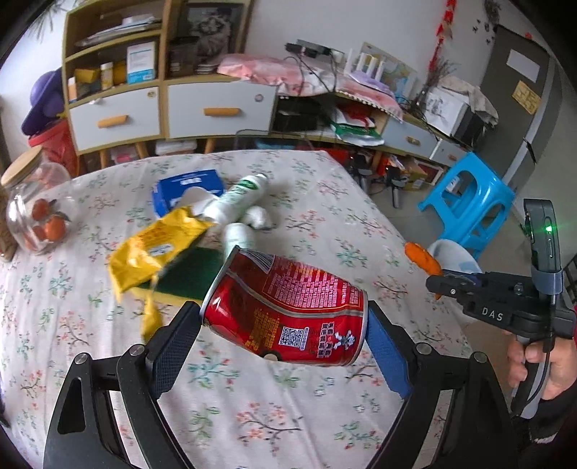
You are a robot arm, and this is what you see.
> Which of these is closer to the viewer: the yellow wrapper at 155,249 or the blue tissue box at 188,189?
The yellow wrapper.
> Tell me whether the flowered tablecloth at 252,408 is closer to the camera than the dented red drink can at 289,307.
No.
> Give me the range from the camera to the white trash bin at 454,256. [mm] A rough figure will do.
391 mm.
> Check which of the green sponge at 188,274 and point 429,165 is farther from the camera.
Point 429,165.
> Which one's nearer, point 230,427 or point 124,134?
Point 230,427.
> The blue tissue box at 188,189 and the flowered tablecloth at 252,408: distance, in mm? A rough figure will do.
268 mm.
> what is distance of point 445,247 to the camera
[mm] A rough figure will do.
386 mm.
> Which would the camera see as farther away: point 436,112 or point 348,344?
Point 436,112.
